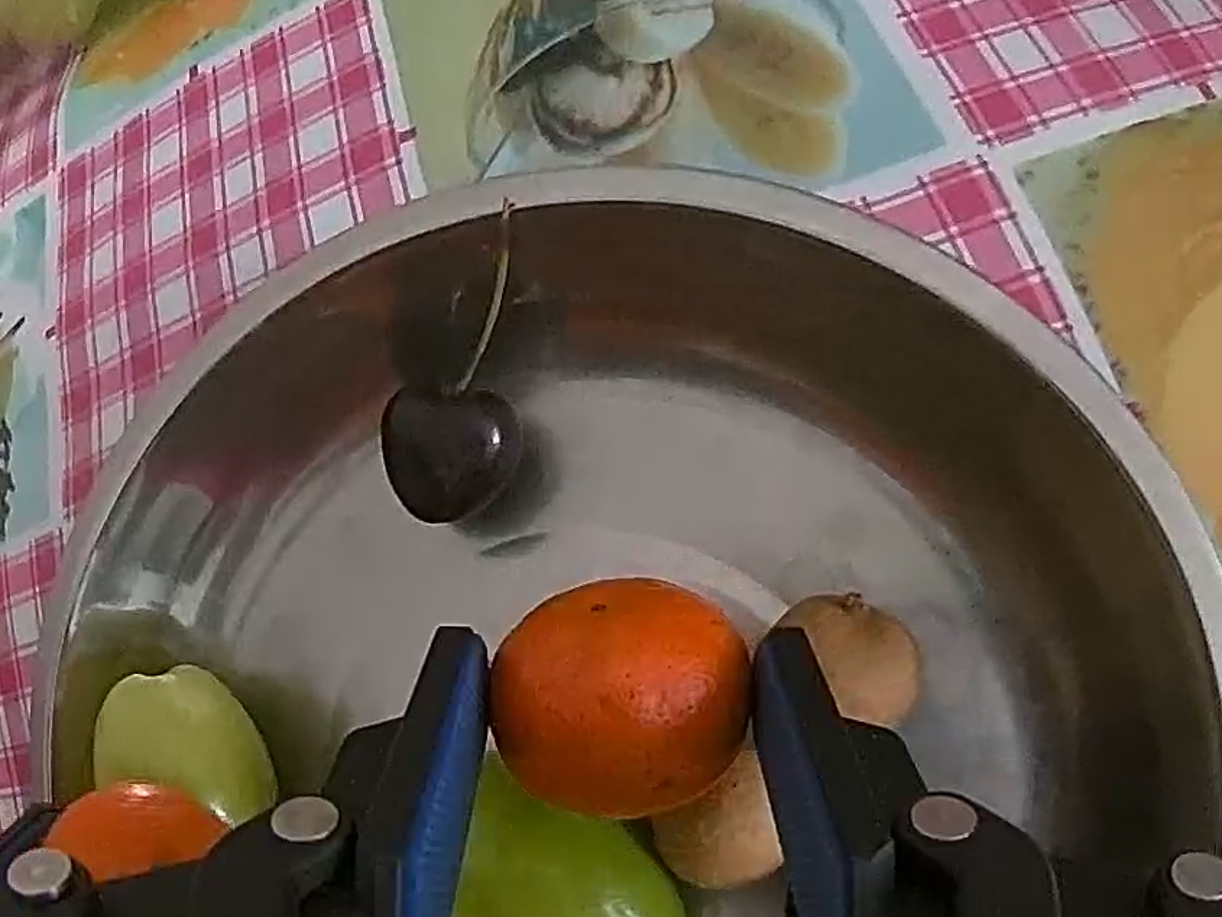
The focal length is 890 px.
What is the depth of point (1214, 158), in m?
0.155
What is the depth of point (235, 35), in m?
0.236
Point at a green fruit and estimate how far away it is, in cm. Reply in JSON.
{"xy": [177, 728], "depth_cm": 14.9}
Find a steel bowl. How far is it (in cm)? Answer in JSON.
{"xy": [762, 394], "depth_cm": 16.4}
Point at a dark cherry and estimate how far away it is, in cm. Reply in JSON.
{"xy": [450, 446], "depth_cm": 16.2}
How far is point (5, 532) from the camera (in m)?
0.213
